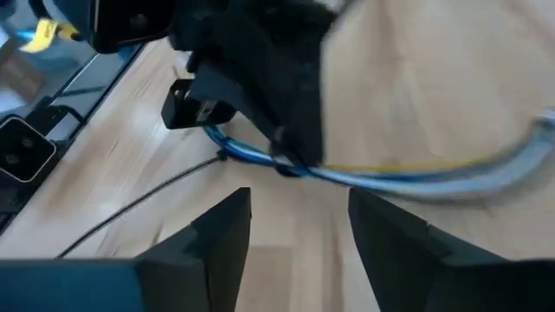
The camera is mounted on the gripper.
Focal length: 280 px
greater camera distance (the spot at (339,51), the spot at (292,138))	The spot at (339,51)
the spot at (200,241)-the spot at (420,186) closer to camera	The spot at (200,241)
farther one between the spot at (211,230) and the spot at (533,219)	The spot at (533,219)
